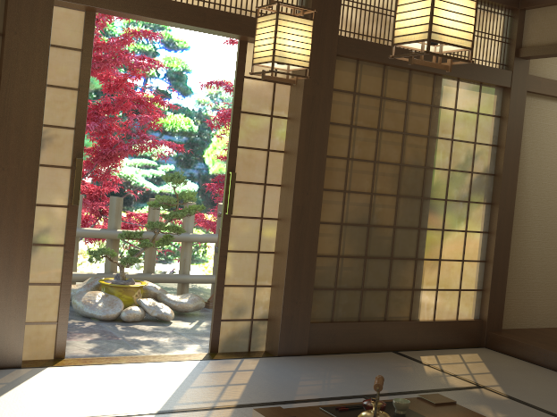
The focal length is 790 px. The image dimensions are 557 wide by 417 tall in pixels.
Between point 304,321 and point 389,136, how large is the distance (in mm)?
1592

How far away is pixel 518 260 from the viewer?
698cm

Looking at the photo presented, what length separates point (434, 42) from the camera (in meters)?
2.99

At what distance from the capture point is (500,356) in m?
6.41

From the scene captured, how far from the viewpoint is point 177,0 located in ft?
17.1

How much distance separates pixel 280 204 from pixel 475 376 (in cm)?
186

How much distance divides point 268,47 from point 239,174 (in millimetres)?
1861

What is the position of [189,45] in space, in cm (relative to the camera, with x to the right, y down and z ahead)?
(-132, -244, 1184)

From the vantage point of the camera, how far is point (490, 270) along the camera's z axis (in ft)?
22.1

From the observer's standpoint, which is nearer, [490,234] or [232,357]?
[232,357]

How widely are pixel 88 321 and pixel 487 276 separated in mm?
3443

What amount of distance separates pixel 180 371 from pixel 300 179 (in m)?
1.61

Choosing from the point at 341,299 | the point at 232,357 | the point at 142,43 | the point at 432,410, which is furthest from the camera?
the point at 142,43

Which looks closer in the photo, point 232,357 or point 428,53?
point 428,53

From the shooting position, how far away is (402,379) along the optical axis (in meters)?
5.40

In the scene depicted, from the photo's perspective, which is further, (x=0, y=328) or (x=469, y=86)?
(x=469, y=86)

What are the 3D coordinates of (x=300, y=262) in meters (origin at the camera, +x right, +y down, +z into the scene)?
(0.16, 0.39, 5.77)

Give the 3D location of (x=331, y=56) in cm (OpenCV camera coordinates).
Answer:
(38, -111, 574)

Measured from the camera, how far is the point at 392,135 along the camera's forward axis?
6.19 m

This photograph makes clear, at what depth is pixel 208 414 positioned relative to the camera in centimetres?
426

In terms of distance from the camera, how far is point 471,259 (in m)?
6.73

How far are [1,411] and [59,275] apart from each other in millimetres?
1238

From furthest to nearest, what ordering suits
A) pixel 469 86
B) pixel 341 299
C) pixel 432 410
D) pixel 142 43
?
pixel 142 43 → pixel 469 86 → pixel 341 299 → pixel 432 410
